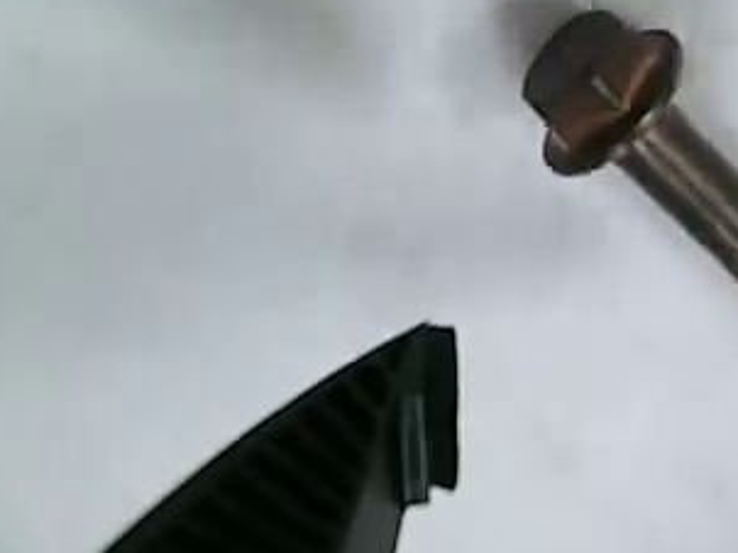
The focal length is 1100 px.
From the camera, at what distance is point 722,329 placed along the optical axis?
157 millimetres

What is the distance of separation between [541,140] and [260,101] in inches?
1.49

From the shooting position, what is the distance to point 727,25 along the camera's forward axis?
13.3 cm

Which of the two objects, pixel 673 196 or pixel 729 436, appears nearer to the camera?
pixel 673 196

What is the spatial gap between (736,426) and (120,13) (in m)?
0.11

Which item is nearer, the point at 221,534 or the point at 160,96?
the point at 221,534

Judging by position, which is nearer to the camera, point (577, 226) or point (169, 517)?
point (169, 517)

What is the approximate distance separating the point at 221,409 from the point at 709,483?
78mm

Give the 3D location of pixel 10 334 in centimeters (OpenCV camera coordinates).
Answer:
(-5.3, 0.8, 17.5)

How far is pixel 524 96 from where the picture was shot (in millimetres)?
136

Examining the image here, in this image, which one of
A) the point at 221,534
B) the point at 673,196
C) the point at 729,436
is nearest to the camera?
the point at 221,534

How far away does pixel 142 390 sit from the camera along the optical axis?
17.7 cm

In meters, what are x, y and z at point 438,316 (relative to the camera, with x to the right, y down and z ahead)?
(0.010, 0.006, 0.162)

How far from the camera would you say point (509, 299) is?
0.16 metres

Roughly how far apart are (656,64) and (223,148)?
0.198ft

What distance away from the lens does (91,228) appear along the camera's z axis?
16.3 centimetres

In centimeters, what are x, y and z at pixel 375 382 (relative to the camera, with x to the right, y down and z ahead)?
(0.1, 1.2, 12.4)

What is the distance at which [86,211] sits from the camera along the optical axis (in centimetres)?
16.2

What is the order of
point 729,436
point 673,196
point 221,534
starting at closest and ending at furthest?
1. point 221,534
2. point 673,196
3. point 729,436

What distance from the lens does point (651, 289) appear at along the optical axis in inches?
6.12

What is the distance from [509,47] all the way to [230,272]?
0.174 ft

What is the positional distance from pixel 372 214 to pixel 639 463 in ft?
0.20

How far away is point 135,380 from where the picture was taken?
17.6 centimetres
